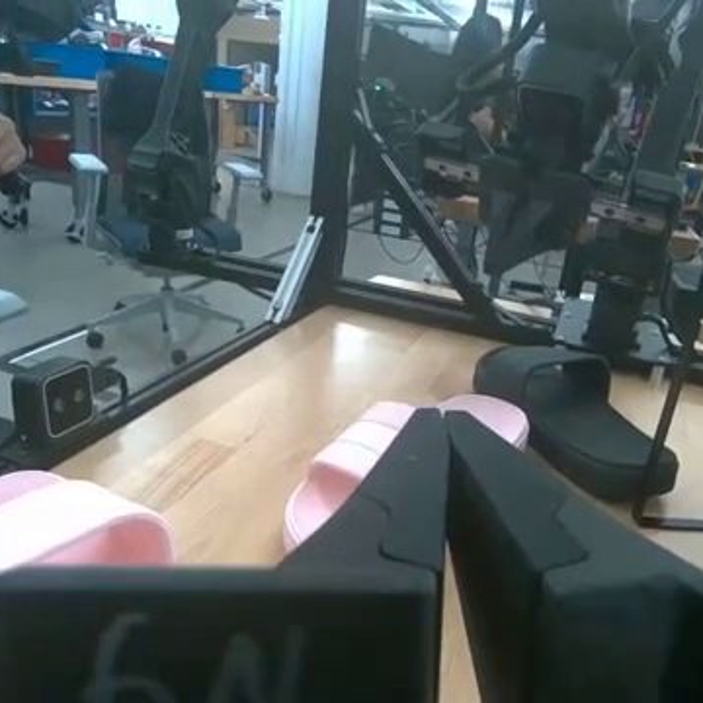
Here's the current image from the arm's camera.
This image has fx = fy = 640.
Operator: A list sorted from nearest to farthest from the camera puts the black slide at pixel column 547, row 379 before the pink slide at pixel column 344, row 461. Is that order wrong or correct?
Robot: wrong
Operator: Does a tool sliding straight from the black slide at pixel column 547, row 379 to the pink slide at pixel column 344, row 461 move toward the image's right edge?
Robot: no
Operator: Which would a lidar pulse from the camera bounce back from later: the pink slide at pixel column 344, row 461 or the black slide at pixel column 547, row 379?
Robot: the black slide
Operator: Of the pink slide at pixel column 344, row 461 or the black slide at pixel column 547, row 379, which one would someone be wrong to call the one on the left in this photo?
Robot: the black slide
